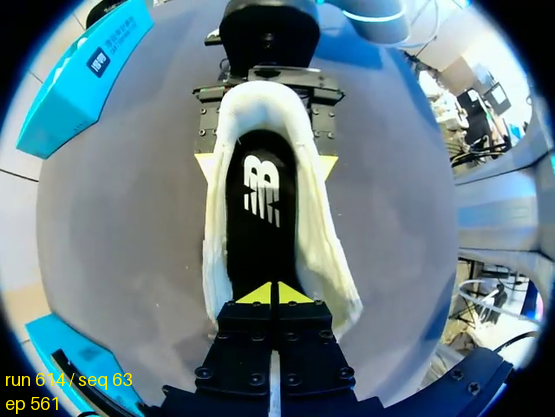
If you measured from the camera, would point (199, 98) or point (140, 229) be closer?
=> point (199, 98)
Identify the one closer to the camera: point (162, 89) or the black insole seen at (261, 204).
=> the black insole seen at (261, 204)
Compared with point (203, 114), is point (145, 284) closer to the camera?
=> nope
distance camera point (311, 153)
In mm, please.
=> ~99 mm
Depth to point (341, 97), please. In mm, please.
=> ~129 mm
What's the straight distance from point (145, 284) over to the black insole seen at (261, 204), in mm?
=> ~173 mm
